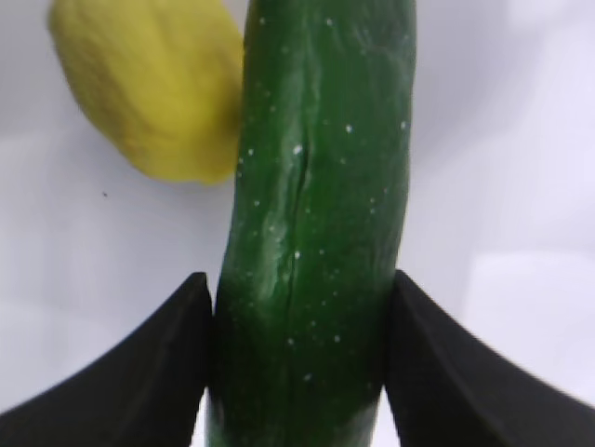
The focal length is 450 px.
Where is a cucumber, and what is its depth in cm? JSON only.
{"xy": [323, 179], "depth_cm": 9.1}
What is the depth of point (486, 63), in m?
0.144
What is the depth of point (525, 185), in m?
0.148
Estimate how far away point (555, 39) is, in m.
0.139
